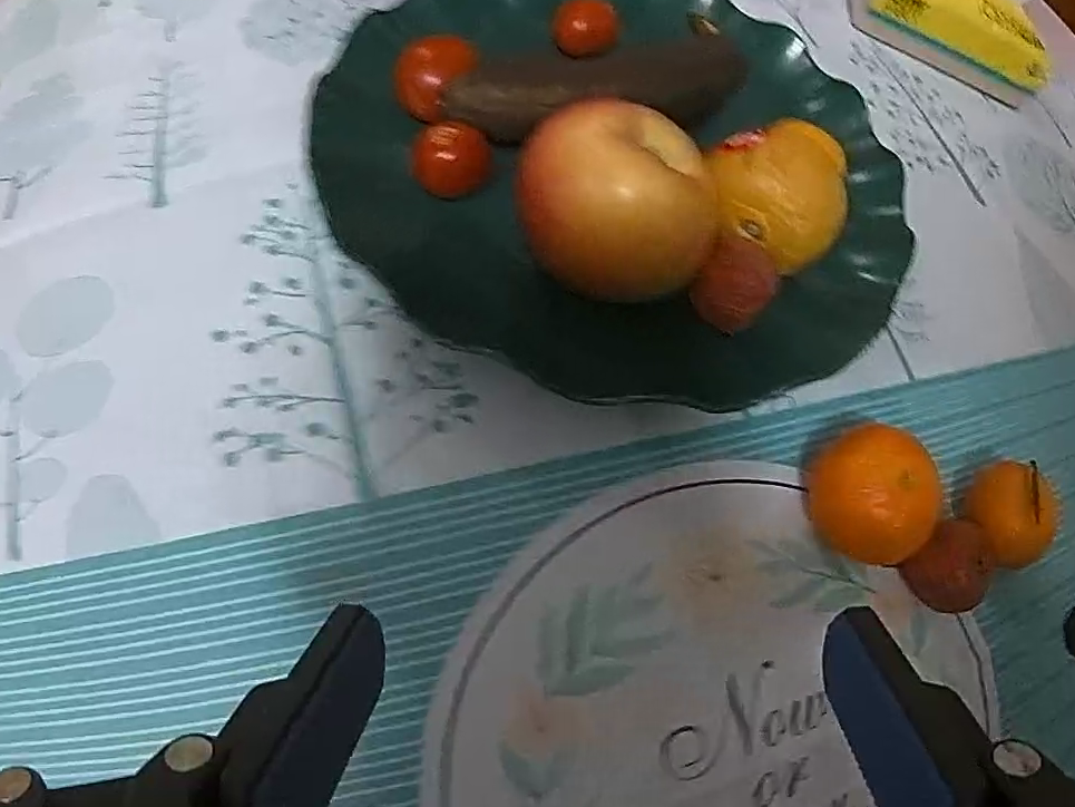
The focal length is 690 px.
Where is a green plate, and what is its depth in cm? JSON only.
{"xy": [453, 263], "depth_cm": 21.7}
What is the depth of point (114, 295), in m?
0.198
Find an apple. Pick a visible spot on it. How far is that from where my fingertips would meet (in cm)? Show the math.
Where the fingertips would meet: pixel (594, 617), depth ≈ 13.1 cm
Apple: pixel (614, 193), depth ≈ 18.0 cm
Forward = object depth - fingertip depth = 18.0 - 13.1 = 4.9 cm
Right of the fingertips ≈ 0.5 cm
Down from the fingertips ≈ -10.2 cm
Straight-line distance = √(forward² + right² + down²) = √(4.9² + 0.5² + (-10.2)²) = 11.3 cm
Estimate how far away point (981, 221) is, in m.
0.305
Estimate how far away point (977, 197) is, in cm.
31.2
